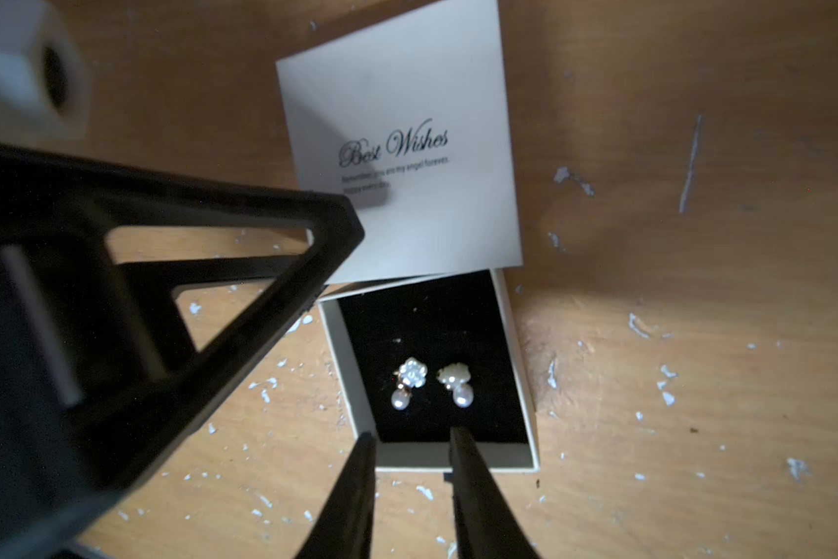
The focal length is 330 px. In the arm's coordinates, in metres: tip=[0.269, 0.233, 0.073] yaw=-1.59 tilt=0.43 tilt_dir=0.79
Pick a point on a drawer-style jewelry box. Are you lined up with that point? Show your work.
Drawer-style jewelry box: at (429, 328)
Where the gripper would land: (439, 370)
Offset right in the image ~ -0.005 m
Offset up in the image ~ 0.016 m
Image right, in the arm's axes = (cos(yaw), sin(yaw)) = (cos(-1.59), sin(-1.59)) = (-0.019, -1.000)
Image up, in the arm's axes = (-sin(yaw), cos(yaw)) = (1.000, -0.019)
Move = offset right * image right + offset up * image up = -0.005 * (-0.019, -1.000) + 0.016 * (1.000, -0.019) = (0.016, 0.005) m
Target = tip + move = (0.269, 0.233) + (0.016, 0.005) = (0.285, 0.238) m
Length of the move = sqrt(0.016**2 + 0.005**2) = 0.017 m
Lined up (within 0.02 m)? 0.017 < 0.02, so yes
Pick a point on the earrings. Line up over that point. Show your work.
Earrings: at (410, 372)
Where the gripper would land: (439, 370)
Offset right in the image ~ -0.013 m
Offset up in the image ~ -0.003 m
Image right, in the arm's axes = (cos(yaw), sin(yaw)) = (cos(-1.59), sin(-1.59)) = (-0.019, -1.000)
Image up, in the arm's axes = (-sin(yaw), cos(yaw)) = (1.000, -0.019)
Move = offset right * image right + offset up * image up = -0.013 * (-0.019, -1.000) + (-0.003) * (1.000, -0.019) = (-0.003, 0.013) m
Target = tip + move = (0.269, 0.233) + (-0.003, 0.013) = (0.266, 0.246) m
Length of the move = sqrt((-0.003)**2 + 0.013**2) = 0.013 m
Lined up before moving (within 0.02 m)? 0.013 < 0.02, so yes
